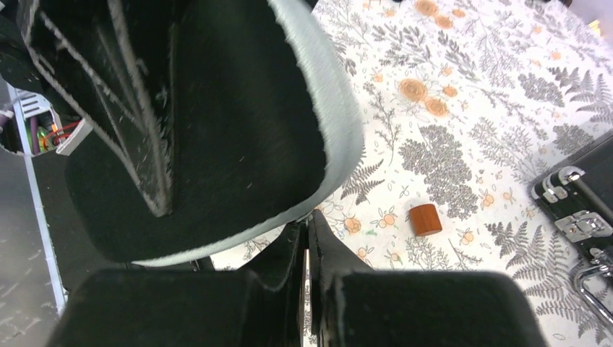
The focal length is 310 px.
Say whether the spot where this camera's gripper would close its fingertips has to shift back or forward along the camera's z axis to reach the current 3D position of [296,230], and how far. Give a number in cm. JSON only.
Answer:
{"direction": "back", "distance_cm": 3.4}

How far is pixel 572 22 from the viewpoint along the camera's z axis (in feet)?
1.734

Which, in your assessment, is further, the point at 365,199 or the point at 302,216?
the point at 365,199

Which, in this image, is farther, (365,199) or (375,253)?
(365,199)

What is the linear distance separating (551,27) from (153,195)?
0.665m

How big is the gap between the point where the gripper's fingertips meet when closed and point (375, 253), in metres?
0.218

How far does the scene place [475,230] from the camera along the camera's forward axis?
36.3cm

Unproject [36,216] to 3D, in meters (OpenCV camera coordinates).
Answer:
(-0.292, 0.042, 0.331)

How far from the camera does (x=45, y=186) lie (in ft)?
1.128

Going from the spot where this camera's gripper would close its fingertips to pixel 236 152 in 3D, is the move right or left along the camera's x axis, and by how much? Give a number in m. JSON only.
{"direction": "left", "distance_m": 0.023}

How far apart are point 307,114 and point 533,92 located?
0.505 metres

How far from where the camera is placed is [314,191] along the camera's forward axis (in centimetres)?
9.9

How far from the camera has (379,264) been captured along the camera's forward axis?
0.339 metres

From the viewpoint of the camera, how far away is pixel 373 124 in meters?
0.412

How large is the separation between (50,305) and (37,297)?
0.050 ft

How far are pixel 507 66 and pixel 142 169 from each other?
536mm

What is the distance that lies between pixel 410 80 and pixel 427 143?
0.104 meters

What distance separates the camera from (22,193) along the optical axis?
0.340 metres

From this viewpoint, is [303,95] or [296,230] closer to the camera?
[303,95]

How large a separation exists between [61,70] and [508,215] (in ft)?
1.413

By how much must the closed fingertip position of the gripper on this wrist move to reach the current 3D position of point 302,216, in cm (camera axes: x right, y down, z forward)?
(-0.2, -0.4, -3.2)

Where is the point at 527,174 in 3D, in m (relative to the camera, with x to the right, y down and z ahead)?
(0.281, -0.003, 0.399)

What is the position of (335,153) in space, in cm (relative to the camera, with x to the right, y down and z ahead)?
(0.8, -0.7, 9.4)

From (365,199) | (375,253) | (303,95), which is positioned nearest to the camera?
(303,95)

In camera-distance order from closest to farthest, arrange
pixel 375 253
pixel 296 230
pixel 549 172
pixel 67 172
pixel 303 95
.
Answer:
pixel 303 95, pixel 296 230, pixel 67 172, pixel 375 253, pixel 549 172

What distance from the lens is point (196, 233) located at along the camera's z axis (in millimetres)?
129

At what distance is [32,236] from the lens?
322 millimetres
